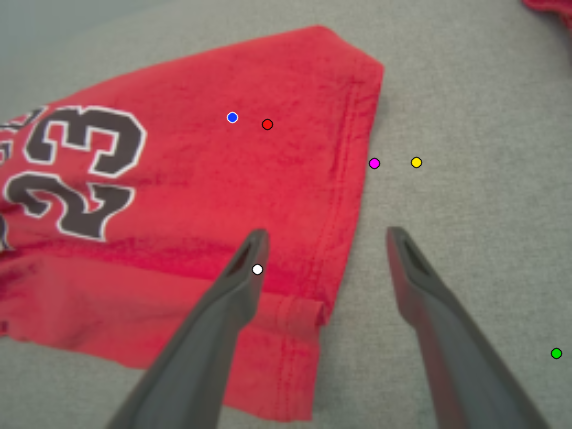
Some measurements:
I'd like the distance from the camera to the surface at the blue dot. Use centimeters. approximately 19.0 centimeters
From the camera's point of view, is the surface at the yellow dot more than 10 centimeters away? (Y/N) Y
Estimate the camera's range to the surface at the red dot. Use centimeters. approximately 18.5 centimeters
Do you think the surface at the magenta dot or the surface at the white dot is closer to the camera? the surface at the white dot
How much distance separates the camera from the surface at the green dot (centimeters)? approximately 12.5 centimeters
